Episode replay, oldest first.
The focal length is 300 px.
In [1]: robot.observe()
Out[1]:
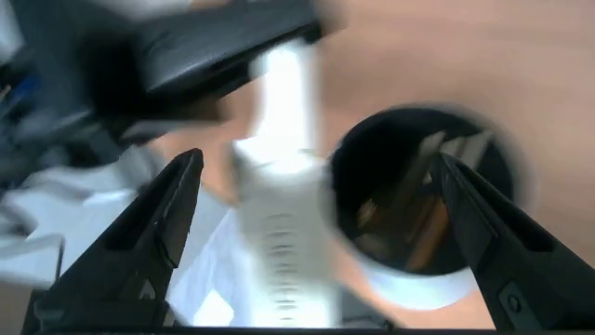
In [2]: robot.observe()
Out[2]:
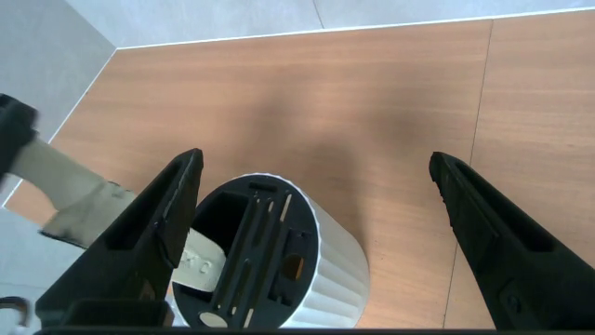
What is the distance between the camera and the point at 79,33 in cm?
90.3 centimeters

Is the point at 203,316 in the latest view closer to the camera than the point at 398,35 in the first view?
yes

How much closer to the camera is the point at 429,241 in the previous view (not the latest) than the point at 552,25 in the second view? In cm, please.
22.2 centimeters

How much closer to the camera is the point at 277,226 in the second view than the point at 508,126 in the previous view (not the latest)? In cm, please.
17.1 centimeters

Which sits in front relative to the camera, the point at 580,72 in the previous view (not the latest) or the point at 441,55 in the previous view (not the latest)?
the point at 580,72 in the previous view (not the latest)

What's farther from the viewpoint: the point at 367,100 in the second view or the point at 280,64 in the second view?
the point at 280,64 in the second view

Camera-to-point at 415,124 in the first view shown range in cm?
26.1 centimeters

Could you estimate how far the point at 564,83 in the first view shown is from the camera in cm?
43.6 centimeters

